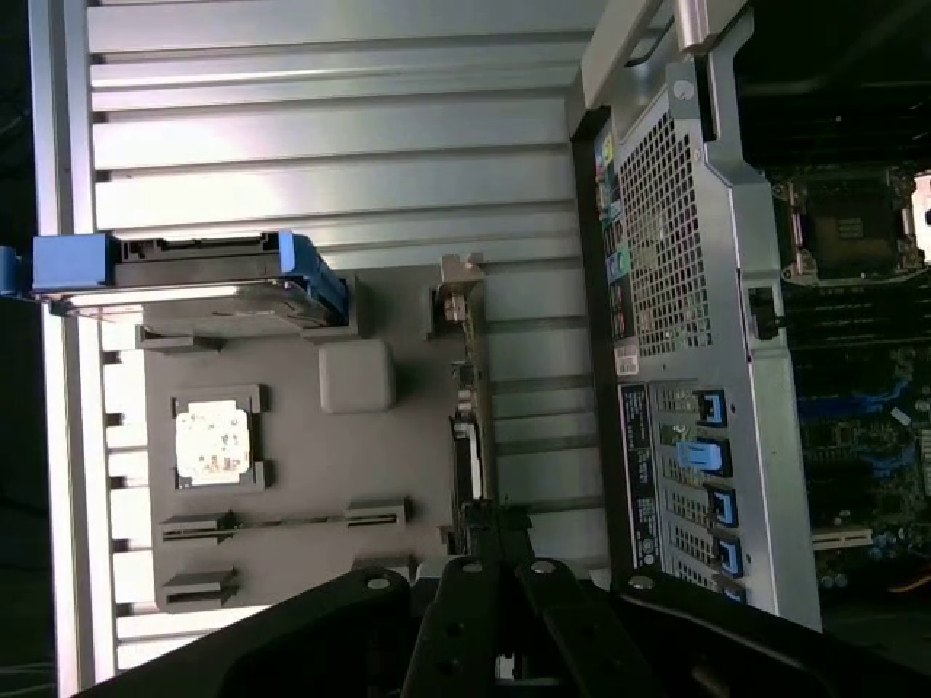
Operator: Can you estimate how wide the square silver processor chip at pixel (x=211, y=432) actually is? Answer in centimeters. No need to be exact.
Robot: I'd estimate 4cm.
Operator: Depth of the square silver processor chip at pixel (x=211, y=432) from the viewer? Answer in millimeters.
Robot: It's 342mm away.
